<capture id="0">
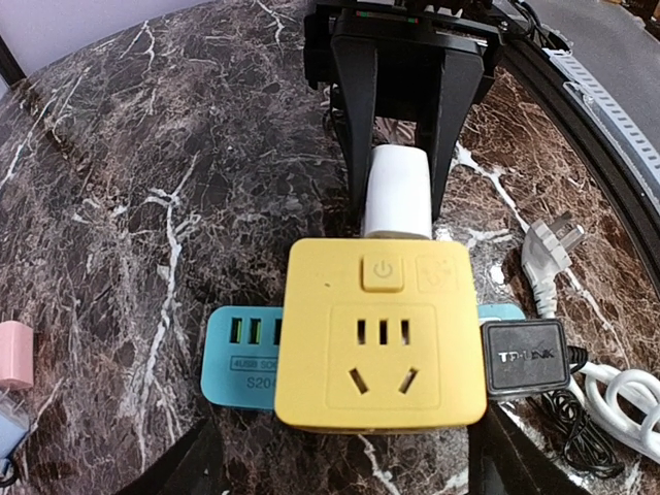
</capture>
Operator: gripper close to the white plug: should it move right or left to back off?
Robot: left
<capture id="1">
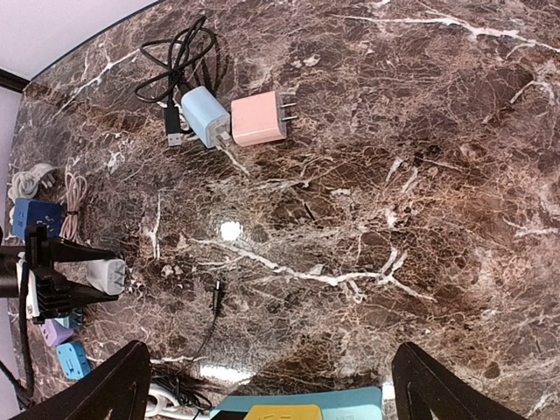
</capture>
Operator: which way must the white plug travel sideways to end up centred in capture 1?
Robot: right
